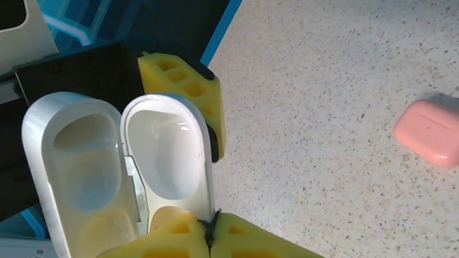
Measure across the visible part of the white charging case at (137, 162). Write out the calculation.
True span ≈ 4.4 cm
Endpoints: (38, 193), (209, 141)
Span in pixels = √((209 − 38)² + (193 − 141)²) = 179 px
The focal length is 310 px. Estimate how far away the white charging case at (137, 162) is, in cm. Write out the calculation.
Depth = focal length × true span / span in pixels = 310 × 4.4 / 179 = 7.6 cm
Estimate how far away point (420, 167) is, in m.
0.27
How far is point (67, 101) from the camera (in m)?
0.07
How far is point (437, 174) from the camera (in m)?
0.25
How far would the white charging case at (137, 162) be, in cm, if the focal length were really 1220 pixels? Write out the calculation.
Depth = focal length × true span / span in pixels = 1220 × 4.4 / 179 = 30.0 cm
